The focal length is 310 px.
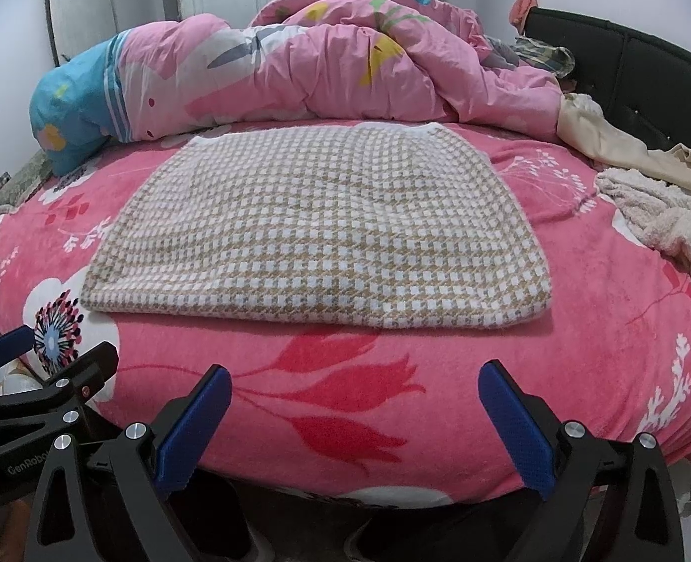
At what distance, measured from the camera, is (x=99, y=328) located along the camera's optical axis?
0.24 m

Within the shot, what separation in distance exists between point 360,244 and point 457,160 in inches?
7.04

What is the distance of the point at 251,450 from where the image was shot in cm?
19.3

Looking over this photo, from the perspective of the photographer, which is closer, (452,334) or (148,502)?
(148,502)

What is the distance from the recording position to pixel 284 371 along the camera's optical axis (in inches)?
8.48

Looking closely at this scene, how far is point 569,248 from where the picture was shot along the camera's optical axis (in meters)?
0.28

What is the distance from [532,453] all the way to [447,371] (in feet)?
0.49

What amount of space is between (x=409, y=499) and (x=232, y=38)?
2.336ft

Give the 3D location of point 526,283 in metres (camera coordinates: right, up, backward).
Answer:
(0.143, -0.002, -0.212)

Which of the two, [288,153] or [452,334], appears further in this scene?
[288,153]

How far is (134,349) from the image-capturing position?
8.85 inches

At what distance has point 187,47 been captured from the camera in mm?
398

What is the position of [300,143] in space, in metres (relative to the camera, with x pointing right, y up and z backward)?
(-0.051, 0.152, -0.313)

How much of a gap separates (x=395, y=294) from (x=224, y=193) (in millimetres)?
190

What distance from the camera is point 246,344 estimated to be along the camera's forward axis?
227 millimetres

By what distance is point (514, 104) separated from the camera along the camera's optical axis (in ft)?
1.42

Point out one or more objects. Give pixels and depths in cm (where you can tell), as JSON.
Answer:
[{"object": "black headboard", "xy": [655, 87]}, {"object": "pink flowered bed cover", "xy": [456, 376], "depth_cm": 20.3}, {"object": "beige-and-white houndstooth garment", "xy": [327, 237], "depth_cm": 24.0}]

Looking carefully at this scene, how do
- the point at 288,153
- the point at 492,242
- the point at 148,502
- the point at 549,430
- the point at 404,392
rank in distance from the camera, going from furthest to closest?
the point at 288,153, the point at 492,242, the point at 404,392, the point at 549,430, the point at 148,502
